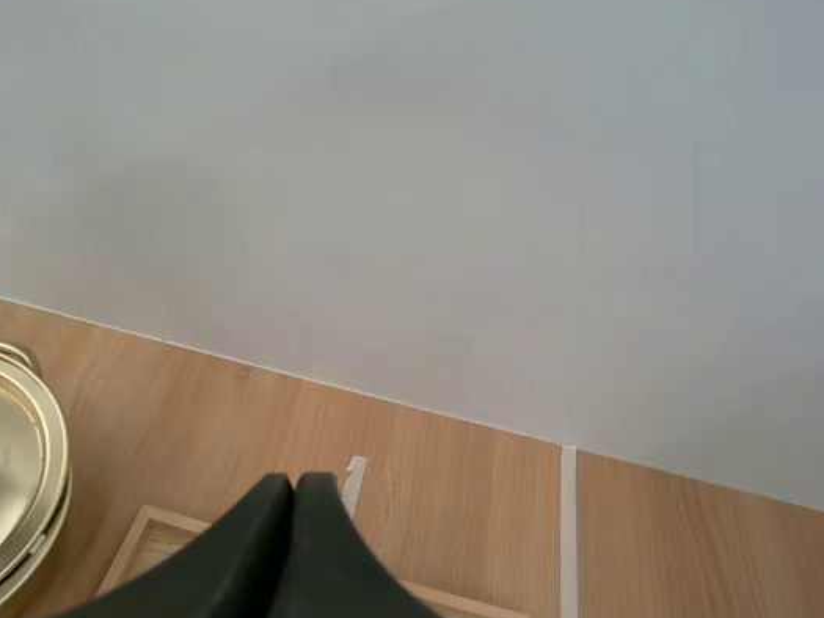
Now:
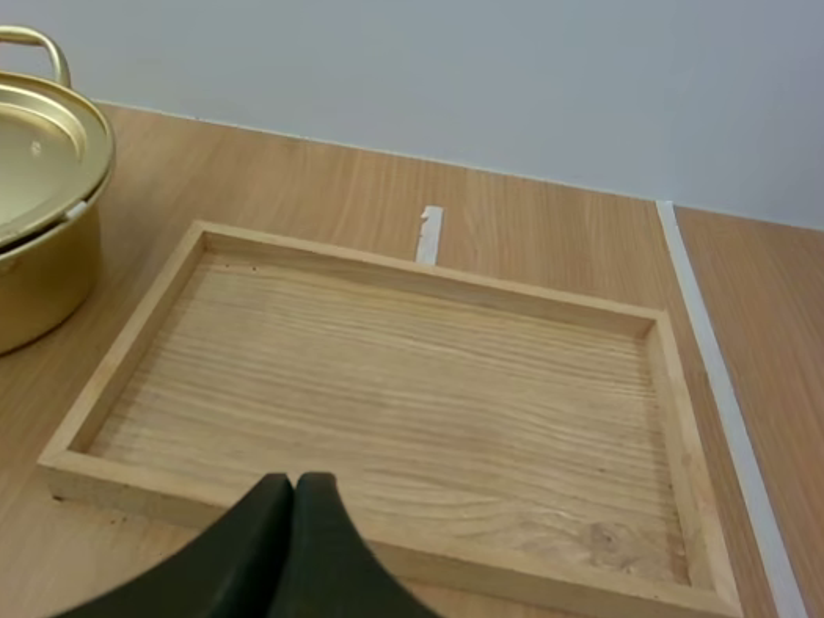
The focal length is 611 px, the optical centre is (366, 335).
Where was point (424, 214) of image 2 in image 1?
[349, 466]
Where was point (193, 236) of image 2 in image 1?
[141, 522]
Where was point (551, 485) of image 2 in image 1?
out of view
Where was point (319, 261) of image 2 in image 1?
hidden
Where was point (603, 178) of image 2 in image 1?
[516, 423]
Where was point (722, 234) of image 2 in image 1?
[613, 487]
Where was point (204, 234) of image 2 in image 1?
[151, 520]
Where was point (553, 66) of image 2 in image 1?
[468, 351]
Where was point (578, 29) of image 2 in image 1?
[488, 332]
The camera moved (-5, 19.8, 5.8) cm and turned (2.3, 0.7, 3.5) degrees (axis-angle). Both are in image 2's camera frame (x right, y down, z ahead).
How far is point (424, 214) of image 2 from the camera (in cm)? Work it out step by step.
Same point in image 1: (349, 466)
Lens distortion: small
With the camera's turn undone = (349, 466) rotated by (-2.3, -0.7, -3.5) degrees = (350, 493)
Shift in y = 493 - 214 = 279 px
Pixels from centre = 493 - 335 = 158 px
Depth = (focal length * move down - pixels from centre * move ahead) / shift = (611 * 19.8 - 158 * 5.8) / 279 = (12097.8 - 916.4) / 279 = 11181.4 / 279 = 40.1 cm
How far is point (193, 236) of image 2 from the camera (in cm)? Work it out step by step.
Same point in image 1: (141, 522)
Lens distortion: small
With the camera's turn undone = (141, 522) rotated by (-2.3, -0.7, -3.5) degrees = (142, 564)
Shift in y = 564 - 236 = 328 px
Pixels from centre = 564 - 335 = 229 px
Depth = (focal length * move down - pixels from centre * move ahead) / shift = (611 * 19.8 - 229 * 5.8) / 328 = (12097.8 - 1328.2) / 328 = 10769.6 / 328 = 32.8 cm
